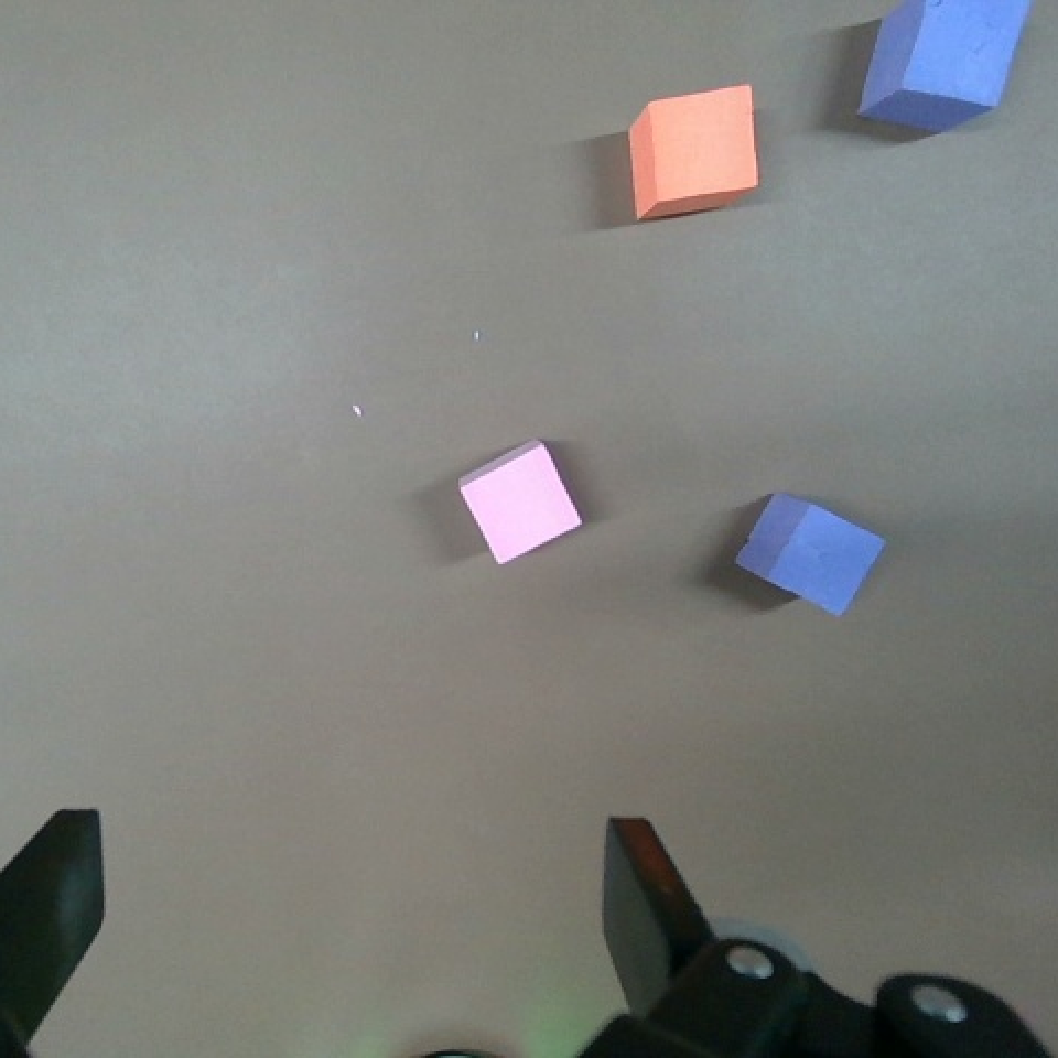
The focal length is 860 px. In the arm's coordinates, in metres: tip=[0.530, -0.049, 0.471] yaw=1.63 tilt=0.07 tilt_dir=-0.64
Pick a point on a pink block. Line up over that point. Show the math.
Pink block: pixel (516, 494)
Spot straight below the gripper: (424, 530)
Error right in the image ~ 0.063 m
Error up in the image ~ 0.031 m
Image right, in the arm's axes = (cos(yaw), sin(yaw)) = (cos(1.63), sin(1.63)) = (-0.059, 0.998)
Image up, in the arm's axes = (-sin(yaw), cos(yaw)) = (-0.998, -0.059)
Move = error right * image right + error up * image up = 0.063 * (-0.059, 0.998) + 0.031 * (-0.998, -0.059) = (-0.035, 0.061) m
New position = tip + move = (0.530, -0.049) + (-0.035, 0.061) = (0.495, 0.012) m
Distance to move = sqrt((-0.035)**2 + 0.061**2) = 0.070 m
Lined up before moving (within 0.02 m)? 0.070 >= 0.02, so no
